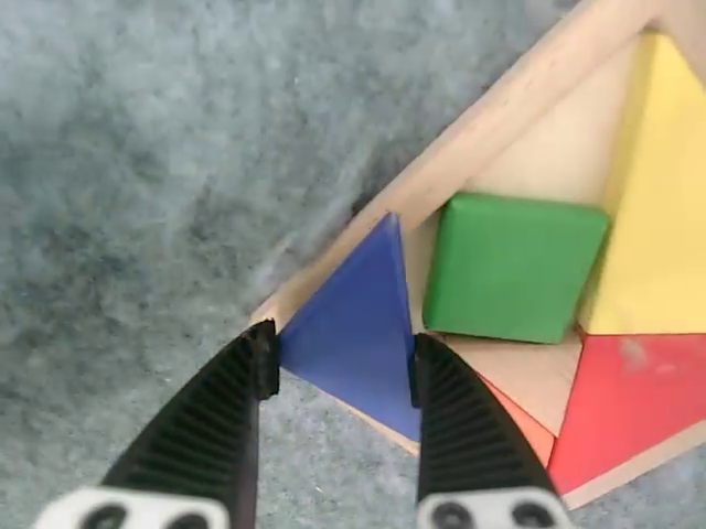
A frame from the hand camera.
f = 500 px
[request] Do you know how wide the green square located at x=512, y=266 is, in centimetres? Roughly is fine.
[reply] 4
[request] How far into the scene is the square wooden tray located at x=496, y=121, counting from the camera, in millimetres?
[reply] 104
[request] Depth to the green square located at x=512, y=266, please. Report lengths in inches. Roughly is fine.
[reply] 5
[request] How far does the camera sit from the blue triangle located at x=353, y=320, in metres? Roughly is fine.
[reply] 0.11
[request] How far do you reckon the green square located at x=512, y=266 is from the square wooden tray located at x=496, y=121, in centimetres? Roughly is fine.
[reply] 3
